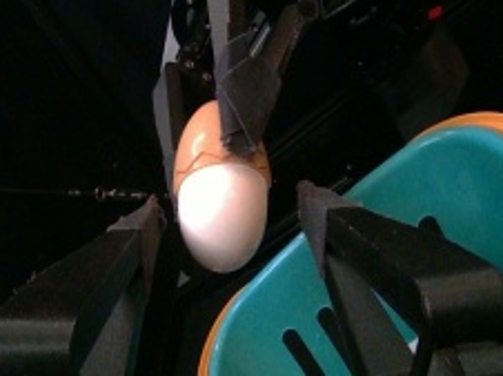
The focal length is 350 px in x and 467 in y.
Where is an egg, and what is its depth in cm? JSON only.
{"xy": [221, 194], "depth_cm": 14.6}
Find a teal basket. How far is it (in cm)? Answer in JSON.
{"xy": [457, 176], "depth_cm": 24.4}
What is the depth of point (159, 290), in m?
0.614
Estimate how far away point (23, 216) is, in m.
0.498
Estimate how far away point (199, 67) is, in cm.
23.0
